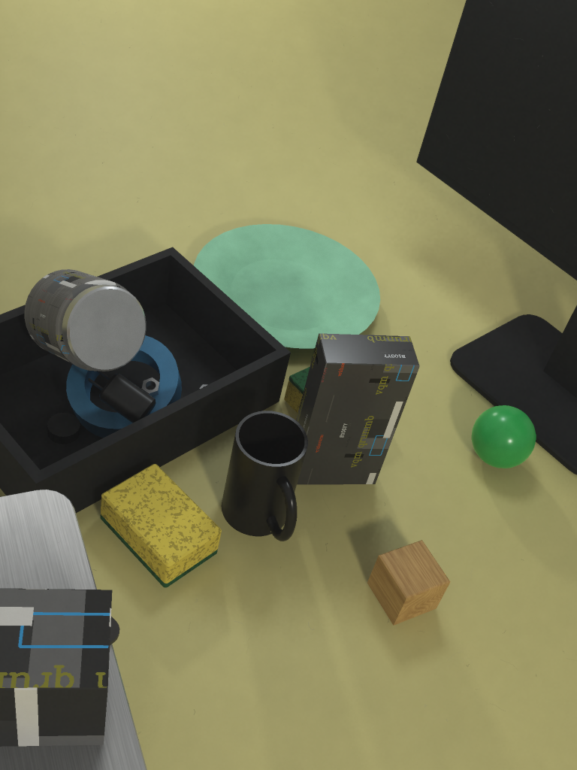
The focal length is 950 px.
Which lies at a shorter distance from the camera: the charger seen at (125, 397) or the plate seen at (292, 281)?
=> the charger
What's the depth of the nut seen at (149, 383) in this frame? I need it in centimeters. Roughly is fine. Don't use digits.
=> ninety-five centimetres
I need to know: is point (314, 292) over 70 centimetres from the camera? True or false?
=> true
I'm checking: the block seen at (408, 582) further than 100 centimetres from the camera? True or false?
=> false
